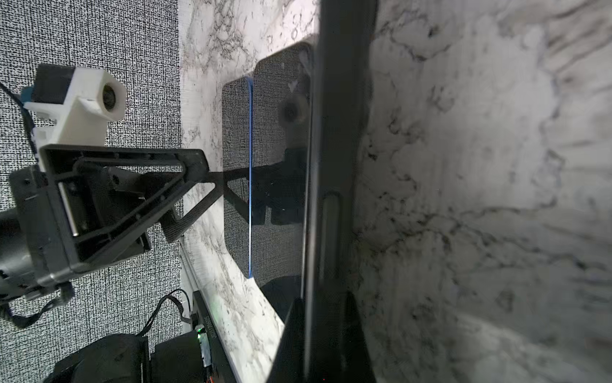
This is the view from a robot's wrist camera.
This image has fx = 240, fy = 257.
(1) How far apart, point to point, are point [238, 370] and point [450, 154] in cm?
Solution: 28.5 cm
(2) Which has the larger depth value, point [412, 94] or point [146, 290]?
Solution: Point [146, 290]
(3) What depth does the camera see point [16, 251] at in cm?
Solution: 15.0 cm
